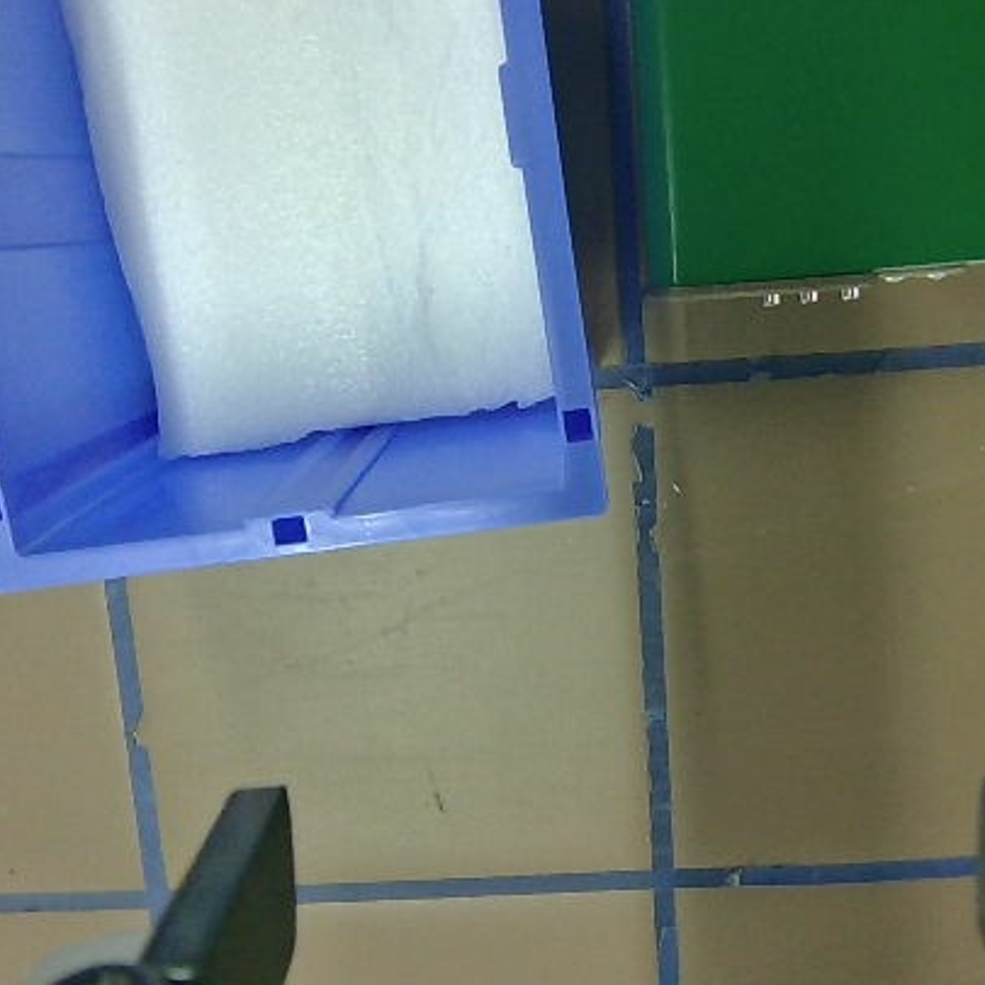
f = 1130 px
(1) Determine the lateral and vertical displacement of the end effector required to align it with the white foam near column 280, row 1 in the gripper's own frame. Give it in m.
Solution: Left 0.113 m, up 0.180 m
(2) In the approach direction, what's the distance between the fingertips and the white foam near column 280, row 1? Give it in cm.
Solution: About 29.2 cm
